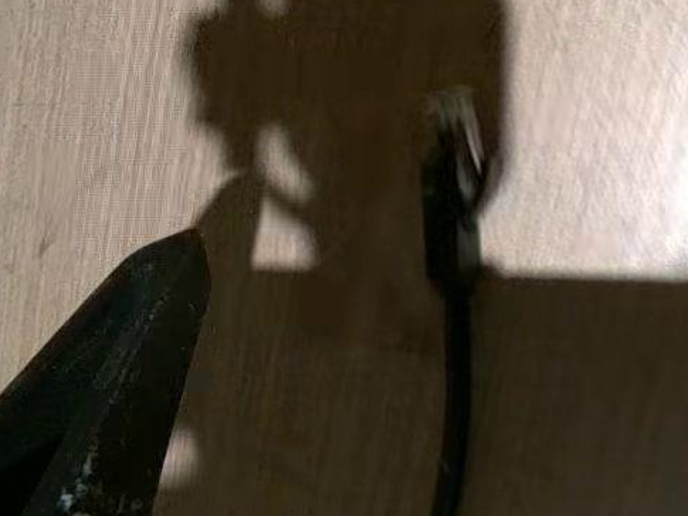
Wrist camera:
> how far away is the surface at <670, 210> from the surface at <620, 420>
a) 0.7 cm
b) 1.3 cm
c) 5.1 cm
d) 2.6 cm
c
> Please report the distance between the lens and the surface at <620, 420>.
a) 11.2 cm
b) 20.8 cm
b
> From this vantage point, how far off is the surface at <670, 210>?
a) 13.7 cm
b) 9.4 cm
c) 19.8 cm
c
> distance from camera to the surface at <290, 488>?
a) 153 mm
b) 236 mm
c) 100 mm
b
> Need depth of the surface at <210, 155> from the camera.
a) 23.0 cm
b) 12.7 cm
a
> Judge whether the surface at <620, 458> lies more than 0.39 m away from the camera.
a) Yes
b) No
b
